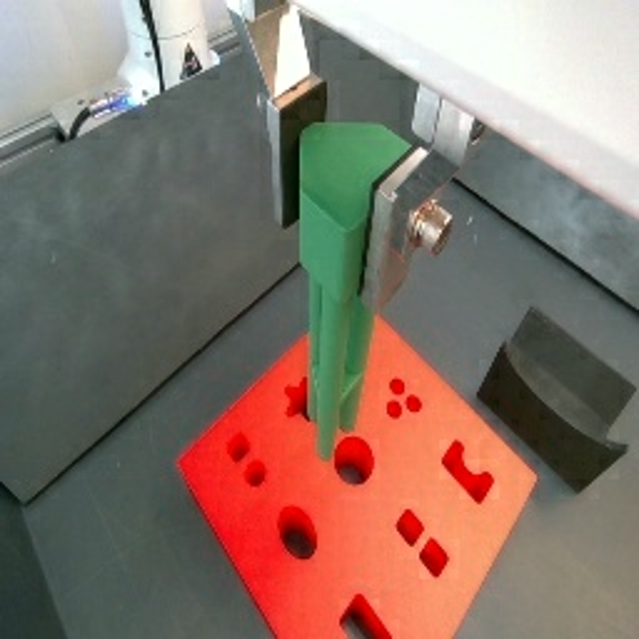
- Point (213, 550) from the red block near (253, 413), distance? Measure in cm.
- 10.0 cm.
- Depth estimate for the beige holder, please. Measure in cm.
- This photo doesn't show any beige holder.
